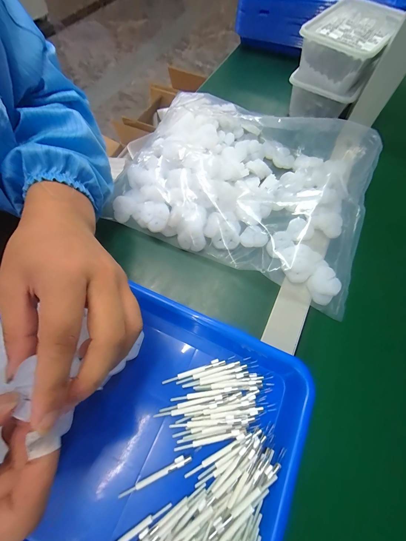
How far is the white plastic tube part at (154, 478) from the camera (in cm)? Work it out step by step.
Edge pixels: (118, 496), (190, 456)
Physical size ≈ 7.5 cm
Size in the image = √((190 − 118)² + (496 − 456)²) = 82 px
Focal length ≈ 230 px
Depth = focal length × physical size / size in the image = 230 × 7.5 / 82 = 21.0 cm
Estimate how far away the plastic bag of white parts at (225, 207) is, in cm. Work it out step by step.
Edge pixels: (129, 144), (358, 242)
Physical size ≈ 36.4 cm
Size in the image = √((358 − 129)² + (242 − 144)²) = 249 px
Depth = focal length × physical size / size in the image = 230 × 36.4 / 249 = 33.6 cm
